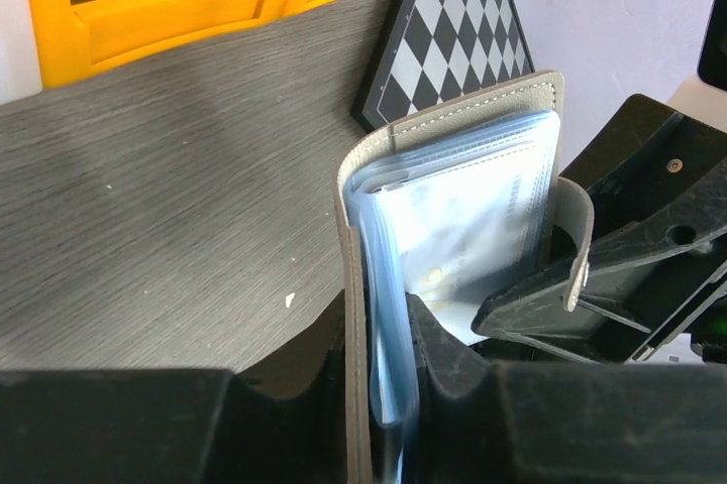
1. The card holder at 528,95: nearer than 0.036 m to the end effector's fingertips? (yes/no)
no
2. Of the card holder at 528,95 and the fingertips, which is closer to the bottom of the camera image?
the fingertips
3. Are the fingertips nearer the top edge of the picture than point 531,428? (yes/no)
yes
